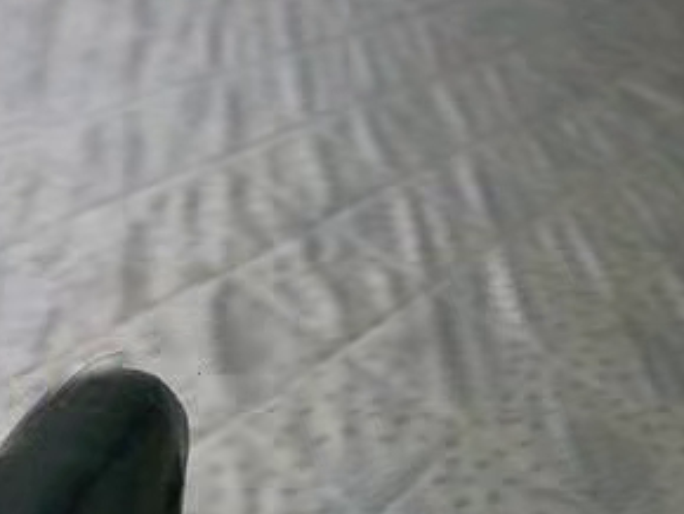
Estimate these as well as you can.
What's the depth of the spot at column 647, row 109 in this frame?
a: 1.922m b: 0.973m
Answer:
b
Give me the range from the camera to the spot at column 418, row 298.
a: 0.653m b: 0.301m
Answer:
a
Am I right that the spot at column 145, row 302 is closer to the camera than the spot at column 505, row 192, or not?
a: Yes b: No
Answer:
a
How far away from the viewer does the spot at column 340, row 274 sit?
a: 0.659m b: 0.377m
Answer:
a
